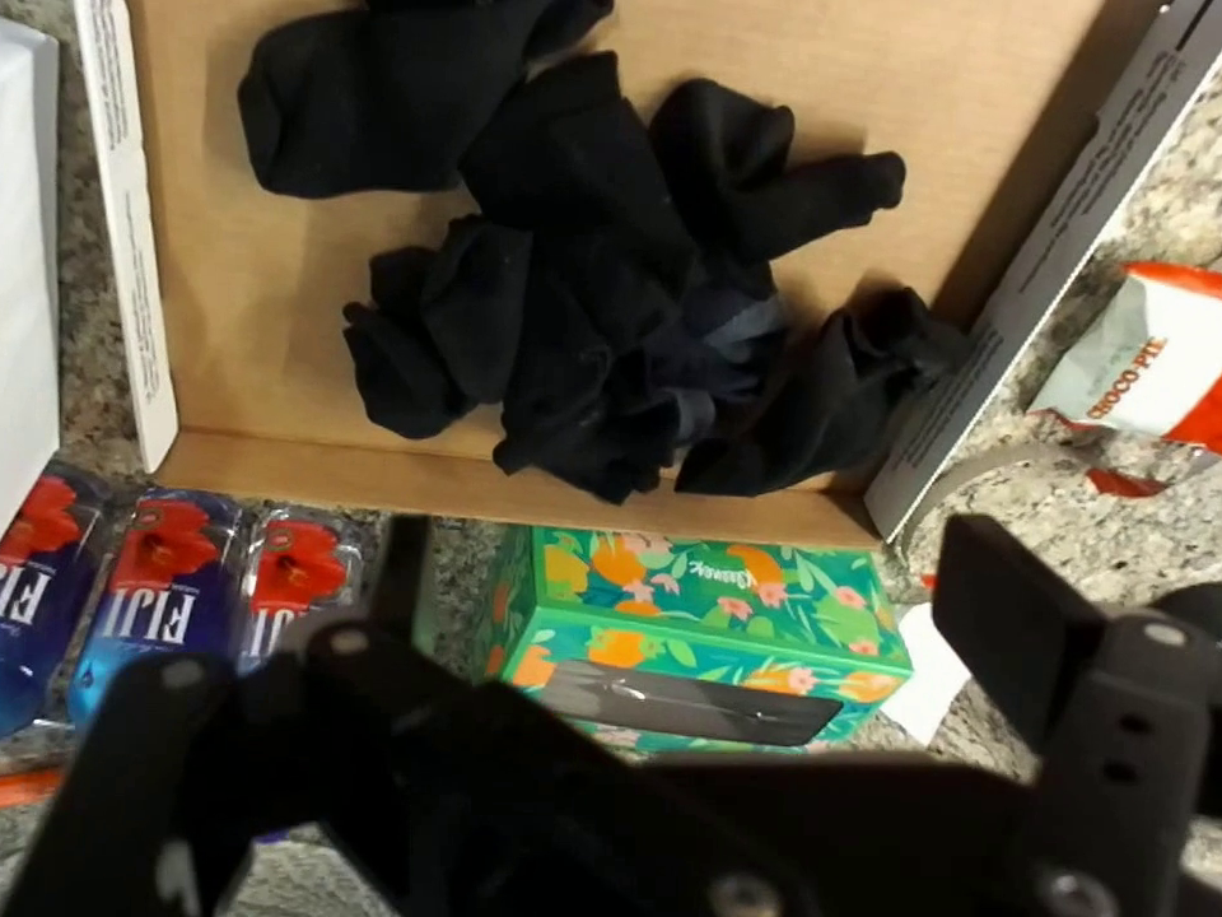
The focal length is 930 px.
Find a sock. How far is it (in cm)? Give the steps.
Position in the image: (759, 208)
Edges: (653, 140), (856, 225)
Span in the image = sqrt((856 - 653)^2 + (225 - 140)^2) = 220 px
True span ≈ 8.8 cm
Distance = focal length * true span / span in the image = 930 * 8.8 / 220 = 37.2 cm
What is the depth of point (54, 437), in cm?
48.9
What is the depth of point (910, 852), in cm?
8.4
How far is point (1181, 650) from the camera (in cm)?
11.3
